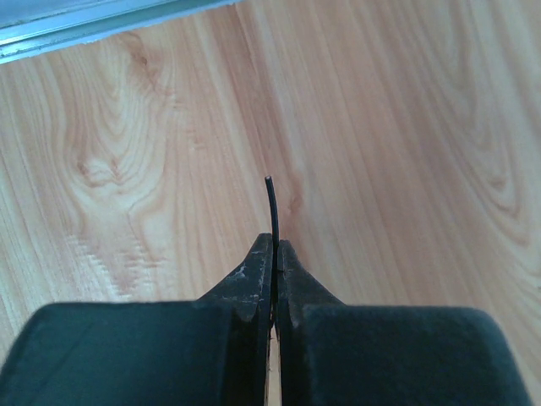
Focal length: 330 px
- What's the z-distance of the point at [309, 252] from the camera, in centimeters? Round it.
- about 17 cm
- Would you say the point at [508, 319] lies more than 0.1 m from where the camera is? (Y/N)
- Y
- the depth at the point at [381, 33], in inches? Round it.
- about 7 in
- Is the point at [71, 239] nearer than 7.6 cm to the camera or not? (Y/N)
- N
